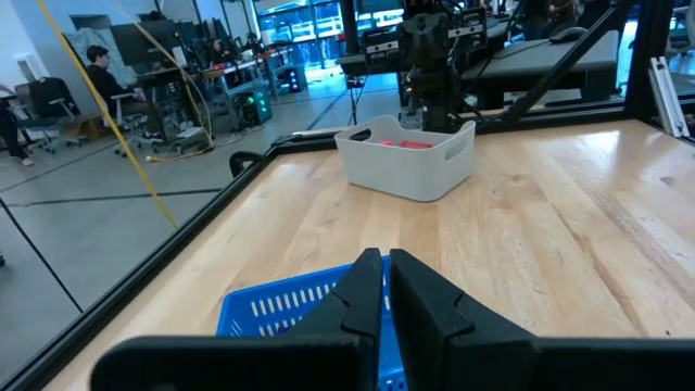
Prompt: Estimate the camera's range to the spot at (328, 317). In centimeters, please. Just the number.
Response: 6.4

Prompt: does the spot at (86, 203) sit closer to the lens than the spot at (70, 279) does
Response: no

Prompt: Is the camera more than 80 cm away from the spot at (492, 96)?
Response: yes

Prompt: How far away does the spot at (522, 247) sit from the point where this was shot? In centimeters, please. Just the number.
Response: 38.4

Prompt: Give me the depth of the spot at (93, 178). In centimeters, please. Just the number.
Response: 377.3

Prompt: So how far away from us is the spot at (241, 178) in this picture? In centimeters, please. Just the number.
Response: 67.7

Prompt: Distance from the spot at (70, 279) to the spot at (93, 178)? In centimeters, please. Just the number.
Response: 219.4

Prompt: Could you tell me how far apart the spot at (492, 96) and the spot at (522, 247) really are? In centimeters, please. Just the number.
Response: 74.0

